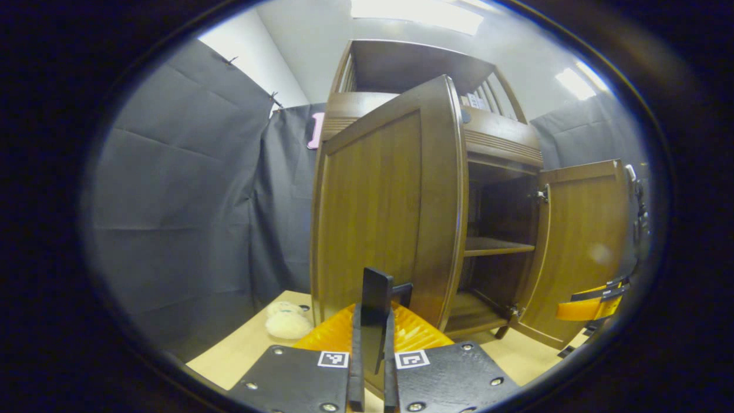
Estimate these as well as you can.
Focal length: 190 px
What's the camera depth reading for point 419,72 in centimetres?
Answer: ~49.7 centimeters
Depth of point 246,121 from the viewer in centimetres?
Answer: ~106.3 centimeters
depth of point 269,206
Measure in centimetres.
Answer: ~111.1 centimeters
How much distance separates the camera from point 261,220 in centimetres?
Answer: ~109.7 centimeters
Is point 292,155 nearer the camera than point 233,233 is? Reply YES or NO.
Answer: NO
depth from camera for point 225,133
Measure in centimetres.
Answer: ~88.3 centimeters
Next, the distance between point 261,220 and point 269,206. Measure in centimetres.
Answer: ~11.8 centimeters
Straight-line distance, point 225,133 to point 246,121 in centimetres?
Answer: ~25.0 centimeters
